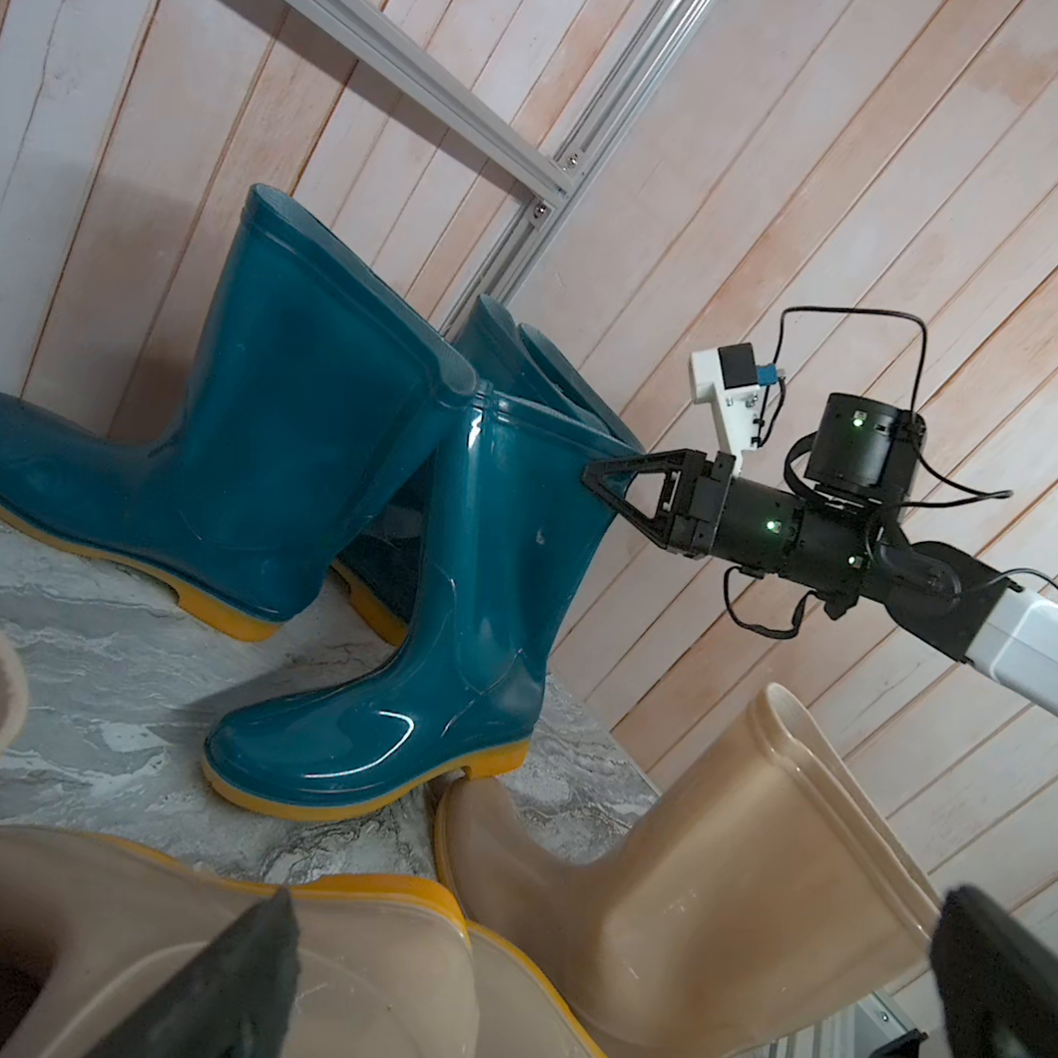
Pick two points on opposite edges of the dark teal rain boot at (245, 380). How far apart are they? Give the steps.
Actual span ≈ 26.1 cm
Opposite edges: (83, 554), (358, 260)
Span in the image = √((358 − 83)² + (554 − 260)²) = 403 px
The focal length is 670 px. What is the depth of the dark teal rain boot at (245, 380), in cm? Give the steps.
Distance = focal length × actual span ÷ span in the image = 670 × 26.1 ÷ 403 = 43.4 cm
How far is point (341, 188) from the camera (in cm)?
55.3
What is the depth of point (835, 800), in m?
0.369
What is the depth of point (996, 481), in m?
0.675
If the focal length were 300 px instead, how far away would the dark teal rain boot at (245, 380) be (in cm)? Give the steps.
Distance = focal length × actual span ÷ span in the image = 300 × 26.1 ÷ 403 = 19.4 cm
